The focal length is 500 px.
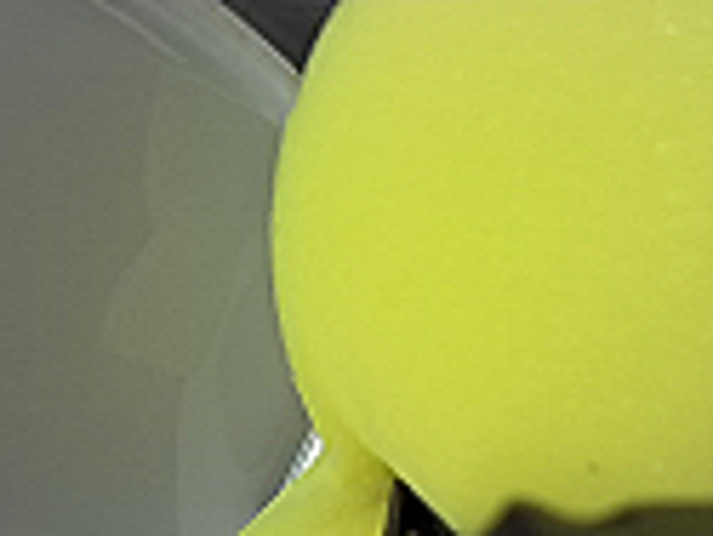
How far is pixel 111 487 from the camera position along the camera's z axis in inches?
9.81

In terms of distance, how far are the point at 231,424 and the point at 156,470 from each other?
1.67 inches

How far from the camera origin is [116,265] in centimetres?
22.9

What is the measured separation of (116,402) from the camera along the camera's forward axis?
242mm

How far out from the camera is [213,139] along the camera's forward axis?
230 mm

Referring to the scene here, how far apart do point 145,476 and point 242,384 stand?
0.07m

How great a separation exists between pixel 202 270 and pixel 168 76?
8.9 cm

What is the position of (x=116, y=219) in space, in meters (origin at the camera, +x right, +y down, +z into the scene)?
(-0.107, -0.022, 0.224)

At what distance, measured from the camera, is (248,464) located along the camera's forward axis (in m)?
0.28

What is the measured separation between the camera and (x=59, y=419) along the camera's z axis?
0.23m

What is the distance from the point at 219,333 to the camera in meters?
0.26

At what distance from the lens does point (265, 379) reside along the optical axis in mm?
273

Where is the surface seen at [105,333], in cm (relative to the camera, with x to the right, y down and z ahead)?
(-11.7, 3.1, 23.3)

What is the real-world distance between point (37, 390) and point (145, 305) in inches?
2.34

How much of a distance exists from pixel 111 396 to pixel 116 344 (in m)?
0.03

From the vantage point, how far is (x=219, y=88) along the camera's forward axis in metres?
0.22

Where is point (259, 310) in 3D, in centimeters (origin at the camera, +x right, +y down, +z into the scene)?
(-5.1, 2.3, 26.4)

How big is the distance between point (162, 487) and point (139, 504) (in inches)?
0.53
